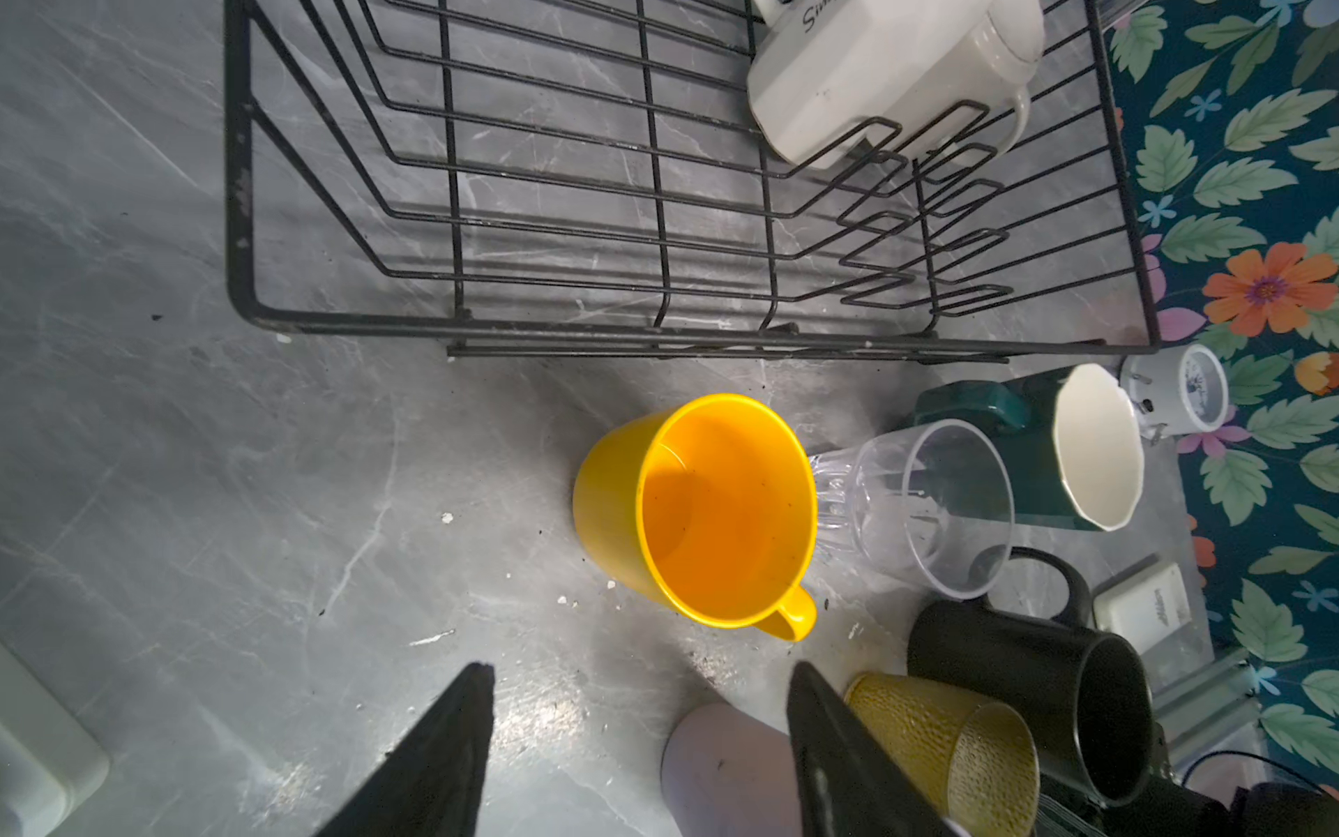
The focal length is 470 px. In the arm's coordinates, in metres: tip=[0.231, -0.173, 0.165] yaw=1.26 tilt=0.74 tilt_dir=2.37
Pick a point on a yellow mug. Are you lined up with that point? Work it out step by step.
Yellow mug: at (710, 508)
Where the gripper would land if lowered vertically: (518, 588)
Gap right in the picture ≈ 0.095 m
Gap up in the picture ≈ 0.037 m
Picture right, in the arm's axes = (cos(yaw), sin(yaw)) = (cos(1.26), sin(1.26)) = (0.306, 0.952)
Picture up, in the arm's axes = (-sin(yaw), cos(yaw)) = (-0.952, 0.306)
Move = gap right · picture right + gap up · picture up = 0.095 · (0.306, 0.952) + 0.037 · (-0.952, 0.306) = (-0.006, 0.102) m
Target = tip + move = (0.231, -0.173) + (-0.006, 0.102) = (0.225, -0.071) m
Length of the move = √((-0.006)² + 0.102²) = 0.102 m
Lined up (within 0.02 m)? 0.102 ≥ 0.02, so no
